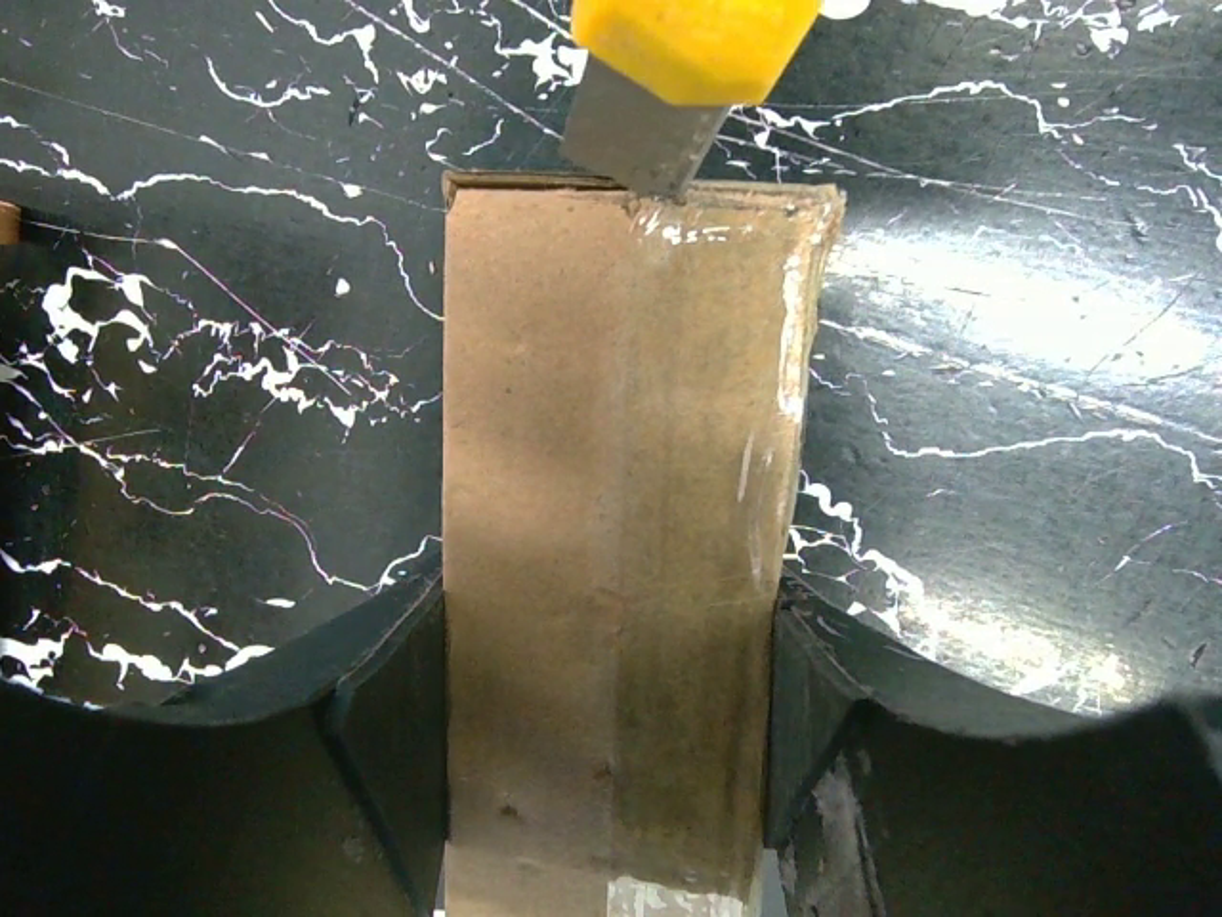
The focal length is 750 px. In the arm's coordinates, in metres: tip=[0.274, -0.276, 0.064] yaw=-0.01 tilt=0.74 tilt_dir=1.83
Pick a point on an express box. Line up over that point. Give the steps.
Express box: at (611, 535)
Going straight down, the gripper lands at: (604, 562)
Offset right in the image ≈ 0.010 m
Offset up in the image ≈ 0.016 m
Image right, in the arm's axes = (cos(yaw), sin(yaw)) = (cos(-0.01), sin(-0.01)) = (1.000, -0.010)
Image up, in the arm's axes = (-sin(yaw), cos(yaw)) = (0.010, 1.000)
Move = offset right · image right + offset up · image up = 0.010 · (1.000, -0.010) + 0.016 · (0.010, 1.000) = (0.010, 0.016) m
Goal = tip + move = (0.274, -0.276) + (0.010, 0.016) = (0.284, -0.260) m
Length of the move = √(0.010² + 0.016²) = 0.019 m
Already lined up (within 0.02 m)? 0.019 < 0.02, so yes
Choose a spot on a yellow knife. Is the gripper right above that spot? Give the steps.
Yellow knife: at (694, 39)
Going straight down, the gripper lands at: (604, 562)
Offset right in the image ≈ 0.024 m
Offset up in the image ≈ 0.071 m
Image right, in the arm's axes = (cos(yaw), sin(yaw)) = (cos(-0.01), sin(-0.01)) = (1.000, -0.010)
Image up, in the arm's axes = (-sin(yaw), cos(yaw)) = (0.010, 1.000)
Move = offset right · image right + offset up · image up = 0.024 · (1.000, -0.010) + 0.071 · (0.010, 1.000) = (0.025, 0.071) m
Goal = tip + move = (0.274, -0.276) + (0.025, 0.071) = (0.299, -0.205) m
Length of the move = √(0.025² + 0.071²) = 0.075 m
Lined up (within 0.02 m)? 0.075 ≥ 0.02, so no
